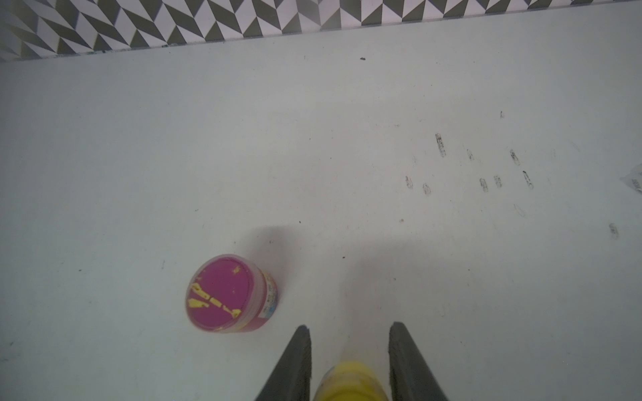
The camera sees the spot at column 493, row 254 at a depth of fifteen centimetres.
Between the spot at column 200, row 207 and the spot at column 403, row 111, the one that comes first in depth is the spot at column 200, row 207.
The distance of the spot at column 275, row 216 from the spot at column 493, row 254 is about fifteen centimetres.
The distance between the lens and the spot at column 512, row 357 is twelve centimetres.
